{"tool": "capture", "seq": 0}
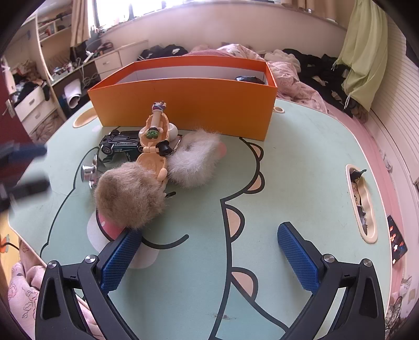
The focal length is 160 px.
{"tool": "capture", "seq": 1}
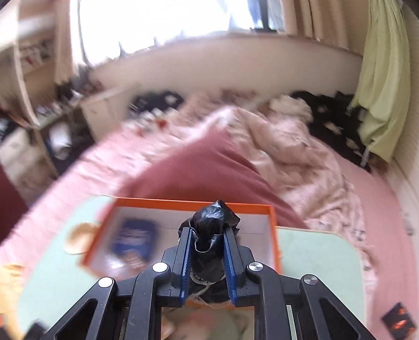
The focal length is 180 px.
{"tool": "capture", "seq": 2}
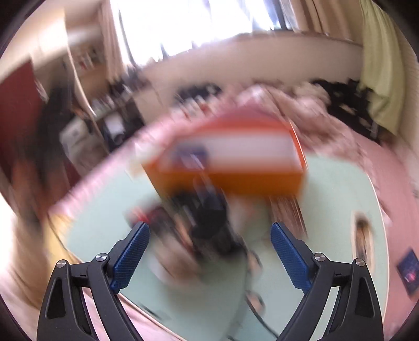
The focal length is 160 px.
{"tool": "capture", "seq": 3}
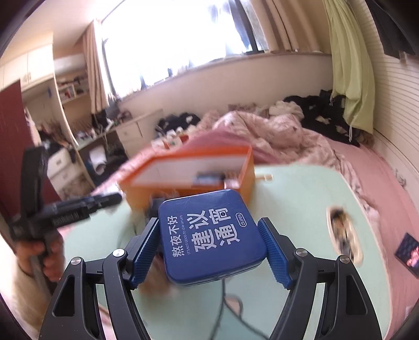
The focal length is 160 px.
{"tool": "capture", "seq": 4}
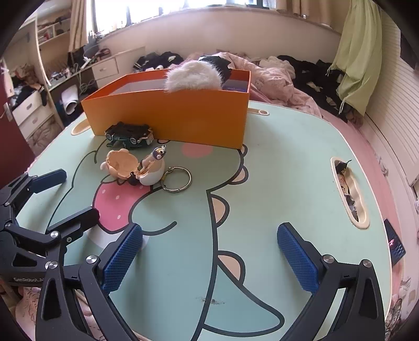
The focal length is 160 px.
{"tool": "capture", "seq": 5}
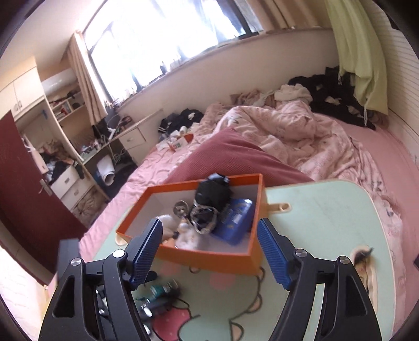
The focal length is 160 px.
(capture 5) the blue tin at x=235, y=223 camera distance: 8.0 in
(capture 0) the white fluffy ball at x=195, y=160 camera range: 5.0 in
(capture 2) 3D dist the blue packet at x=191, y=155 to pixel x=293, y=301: 12.7 in
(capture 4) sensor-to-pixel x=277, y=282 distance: 3.4 in
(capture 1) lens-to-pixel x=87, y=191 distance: 28.5 in
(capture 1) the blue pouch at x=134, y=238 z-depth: 9.4 in
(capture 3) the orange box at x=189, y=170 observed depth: 14.1 in
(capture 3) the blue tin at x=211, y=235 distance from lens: 3.7 in
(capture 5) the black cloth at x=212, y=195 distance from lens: 8.5 in
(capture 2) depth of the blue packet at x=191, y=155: 13.8 in
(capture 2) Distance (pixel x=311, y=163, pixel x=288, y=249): 10.3 in
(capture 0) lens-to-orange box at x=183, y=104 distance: 6.3 in
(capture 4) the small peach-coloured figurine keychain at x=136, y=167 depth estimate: 5.9 in
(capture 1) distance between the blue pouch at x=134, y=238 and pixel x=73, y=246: 6.5 in
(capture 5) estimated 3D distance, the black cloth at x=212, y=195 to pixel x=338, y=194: 8.3 in
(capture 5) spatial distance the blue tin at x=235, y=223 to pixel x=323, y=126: 26.6 in
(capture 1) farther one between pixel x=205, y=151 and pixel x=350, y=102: Pixel x=350, y=102
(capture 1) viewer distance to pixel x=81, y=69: 54.7 in
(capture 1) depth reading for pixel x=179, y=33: 43.3 in
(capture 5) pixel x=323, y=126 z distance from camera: 22.5 in
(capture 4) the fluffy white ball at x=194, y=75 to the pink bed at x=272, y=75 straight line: 23.3 in
